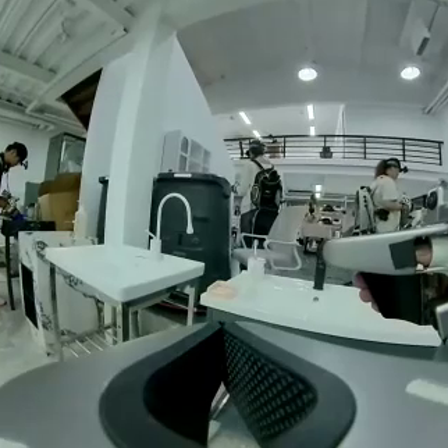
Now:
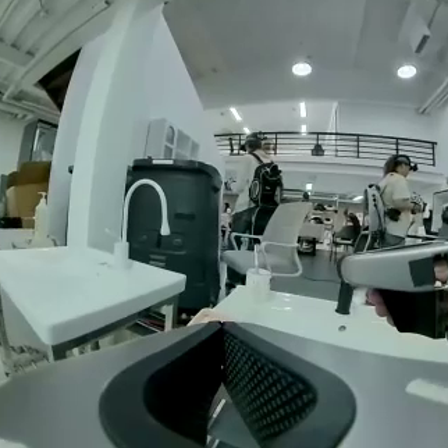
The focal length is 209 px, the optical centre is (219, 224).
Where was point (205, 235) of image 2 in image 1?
[218, 235]
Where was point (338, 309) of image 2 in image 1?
[315, 286]
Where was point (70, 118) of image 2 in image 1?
[97, 135]
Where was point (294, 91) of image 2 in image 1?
[300, 95]
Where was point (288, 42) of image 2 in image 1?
[293, 48]
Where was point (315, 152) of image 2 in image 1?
[323, 154]
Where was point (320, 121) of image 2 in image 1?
[328, 123]
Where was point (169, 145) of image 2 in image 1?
[183, 154]
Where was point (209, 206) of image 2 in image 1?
[221, 211]
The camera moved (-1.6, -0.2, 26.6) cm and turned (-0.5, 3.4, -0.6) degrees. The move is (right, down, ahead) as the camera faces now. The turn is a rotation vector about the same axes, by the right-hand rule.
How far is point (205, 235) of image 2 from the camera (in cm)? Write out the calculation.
Match in image 1: (218, 235)
Lens distortion: small
Without the rotation = (218, 235) rotated by (0.5, -3.4, 0.6) degrees = (205, 233)
Shift in y = 233 - 235 = -2 px, too small to triangulate
Depth by eye ≈ 122.2 cm
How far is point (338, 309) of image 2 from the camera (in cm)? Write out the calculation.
Match in image 1: (315, 286)
Lens distortion: too large to triangulate
Depth by eye ≈ 54.6 cm
